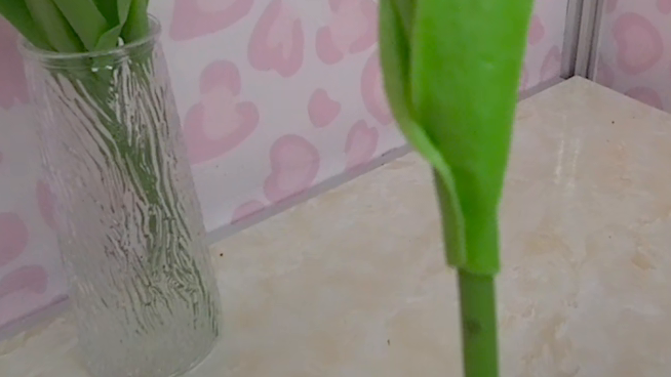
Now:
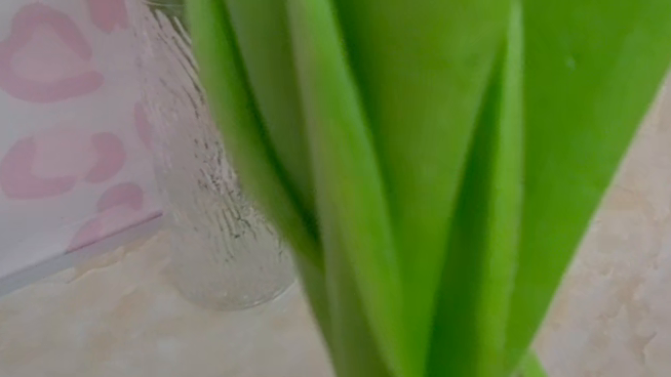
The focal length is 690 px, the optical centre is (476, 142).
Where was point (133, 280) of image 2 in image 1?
[35, 365]
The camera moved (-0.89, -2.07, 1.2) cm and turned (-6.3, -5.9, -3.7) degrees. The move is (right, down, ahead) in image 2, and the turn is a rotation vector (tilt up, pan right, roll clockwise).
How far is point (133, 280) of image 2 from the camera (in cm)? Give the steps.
In image 1: (35, 365)
Lens distortion: small, but non-square pixels can throw off triangulation
Estimated depth ≈ 45.5 cm
